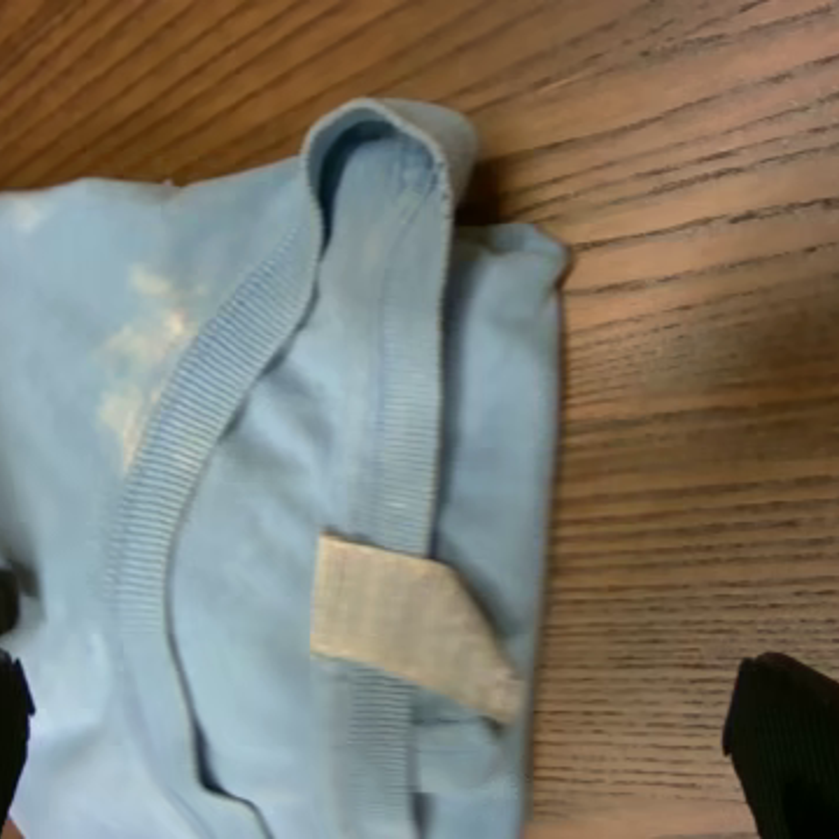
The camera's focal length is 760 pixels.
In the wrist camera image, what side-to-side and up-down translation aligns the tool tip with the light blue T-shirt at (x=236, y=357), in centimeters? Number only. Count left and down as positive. (3.2, -1.3)
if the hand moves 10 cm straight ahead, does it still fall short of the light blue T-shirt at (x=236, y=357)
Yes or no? no
